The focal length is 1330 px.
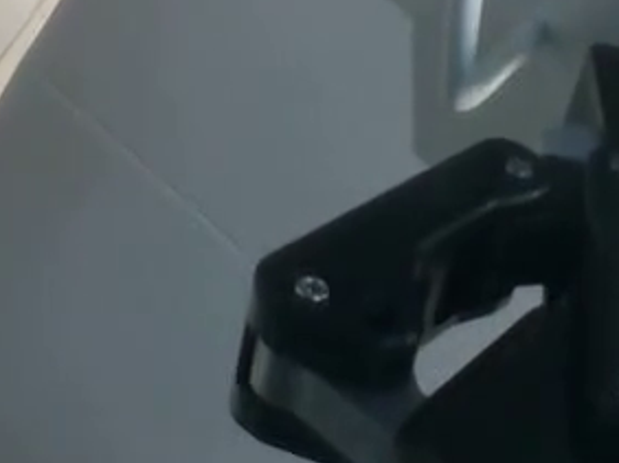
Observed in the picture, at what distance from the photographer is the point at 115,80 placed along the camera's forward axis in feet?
4.74

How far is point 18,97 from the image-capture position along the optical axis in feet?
4.92

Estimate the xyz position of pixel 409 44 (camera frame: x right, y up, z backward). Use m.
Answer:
(0.096, 0.180, -1.294)

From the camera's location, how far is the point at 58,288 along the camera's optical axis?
1.50 m

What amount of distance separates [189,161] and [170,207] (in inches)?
2.16

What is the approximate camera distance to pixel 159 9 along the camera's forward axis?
1412 millimetres

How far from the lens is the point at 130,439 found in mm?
1478

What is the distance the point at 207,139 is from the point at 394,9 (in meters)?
0.24

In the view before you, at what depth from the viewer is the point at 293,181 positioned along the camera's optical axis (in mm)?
1363

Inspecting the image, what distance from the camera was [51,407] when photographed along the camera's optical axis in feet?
4.98

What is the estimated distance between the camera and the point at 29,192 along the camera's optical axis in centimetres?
150.4

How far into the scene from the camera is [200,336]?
1.43 metres

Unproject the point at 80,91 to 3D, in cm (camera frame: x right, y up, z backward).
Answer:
(-24.1, 14.8, -146.4)

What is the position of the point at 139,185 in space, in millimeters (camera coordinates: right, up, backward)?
(-179, 48, -1442)
